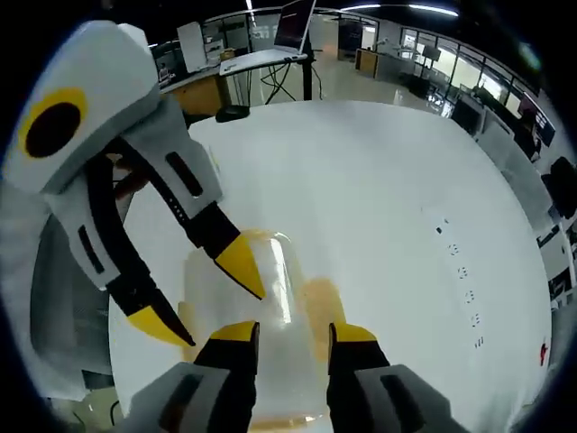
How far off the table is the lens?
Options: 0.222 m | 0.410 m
0.222 m

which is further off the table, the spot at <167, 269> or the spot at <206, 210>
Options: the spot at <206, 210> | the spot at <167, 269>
the spot at <206, 210>

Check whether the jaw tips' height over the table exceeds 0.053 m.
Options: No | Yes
Yes

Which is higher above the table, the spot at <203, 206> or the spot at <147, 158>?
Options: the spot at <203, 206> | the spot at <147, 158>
the spot at <147, 158>

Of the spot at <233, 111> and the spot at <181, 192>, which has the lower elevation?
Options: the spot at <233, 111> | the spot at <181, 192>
the spot at <233, 111>

